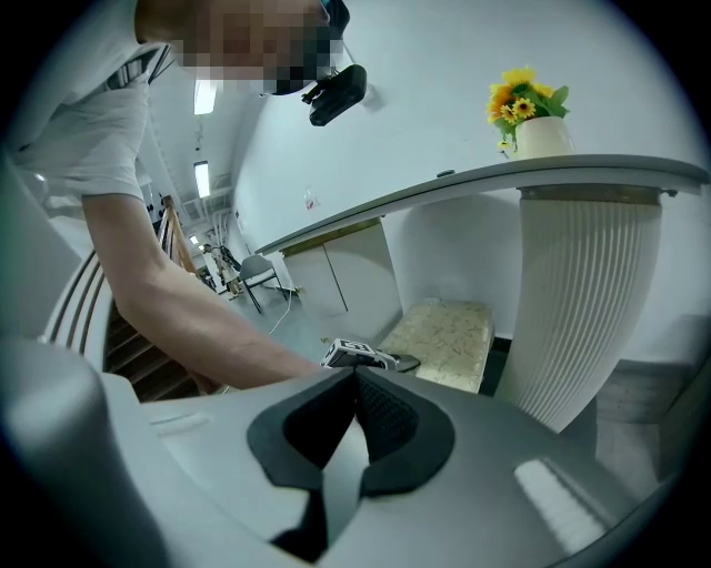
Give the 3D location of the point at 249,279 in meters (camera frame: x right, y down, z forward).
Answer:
(-1.458, 0.004, 2.097)

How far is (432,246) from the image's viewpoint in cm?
70.7

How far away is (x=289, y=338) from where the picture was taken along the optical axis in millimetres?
1396

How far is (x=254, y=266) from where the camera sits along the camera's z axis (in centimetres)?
207.7

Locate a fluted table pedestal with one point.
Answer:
[589,301]

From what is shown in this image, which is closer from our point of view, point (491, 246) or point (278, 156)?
point (491, 246)

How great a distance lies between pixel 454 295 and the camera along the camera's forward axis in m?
0.736

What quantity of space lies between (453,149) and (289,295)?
2522mm

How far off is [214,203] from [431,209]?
511.1 centimetres

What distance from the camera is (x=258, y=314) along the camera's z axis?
214.8cm

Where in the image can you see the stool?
(443,337)

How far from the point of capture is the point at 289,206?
1.474 metres

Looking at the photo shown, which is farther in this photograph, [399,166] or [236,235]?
[236,235]

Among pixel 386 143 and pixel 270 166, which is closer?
pixel 386 143

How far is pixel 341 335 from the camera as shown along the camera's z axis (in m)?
0.614

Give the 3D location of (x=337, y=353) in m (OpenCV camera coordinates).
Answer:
(-0.033, 0.130, 0.278)

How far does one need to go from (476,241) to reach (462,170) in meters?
0.272

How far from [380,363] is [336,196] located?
99.2cm

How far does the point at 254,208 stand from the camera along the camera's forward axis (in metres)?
2.230
